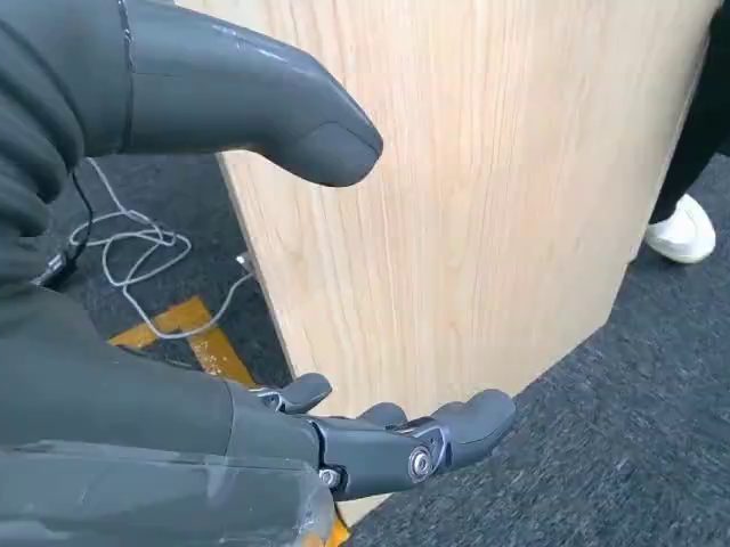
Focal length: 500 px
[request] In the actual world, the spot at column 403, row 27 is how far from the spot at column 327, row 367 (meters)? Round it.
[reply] 0.30
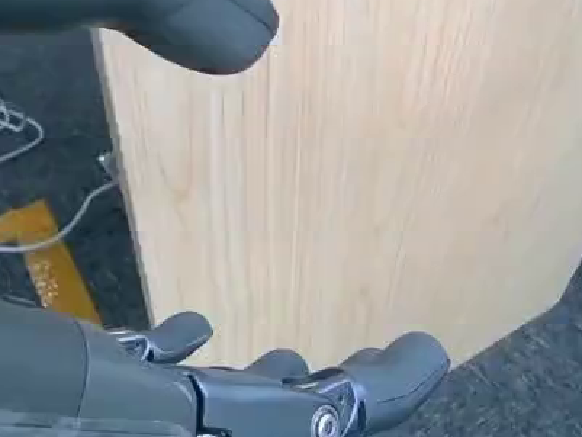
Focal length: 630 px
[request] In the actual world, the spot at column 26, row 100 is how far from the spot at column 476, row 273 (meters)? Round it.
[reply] 1.00
